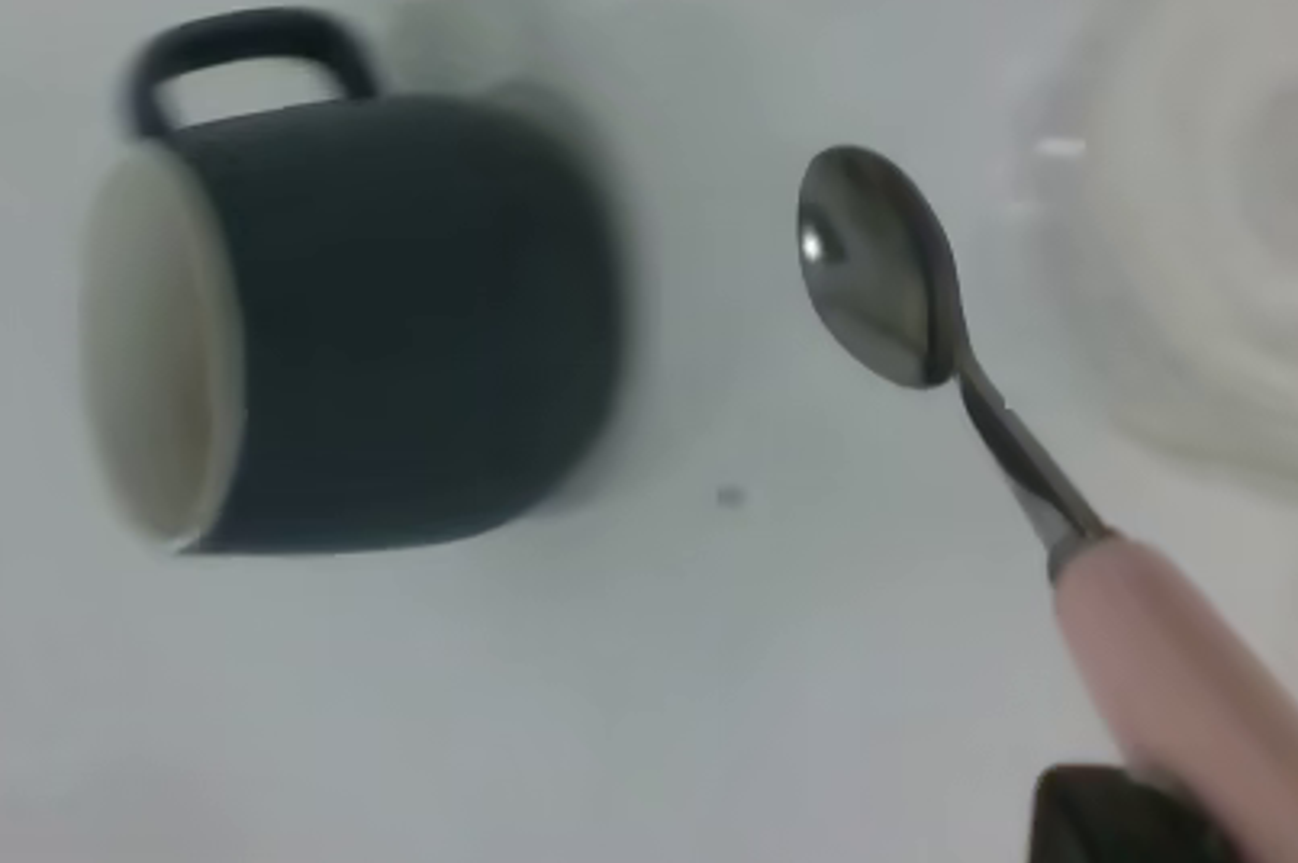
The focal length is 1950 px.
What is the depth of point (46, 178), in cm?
65.5
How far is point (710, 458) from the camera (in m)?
0.370
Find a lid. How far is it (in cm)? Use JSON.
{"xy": [1296, 198], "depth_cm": 26.1}
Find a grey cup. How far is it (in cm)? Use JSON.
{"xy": [355, 323], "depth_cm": 35.1}
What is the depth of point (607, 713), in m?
0.408
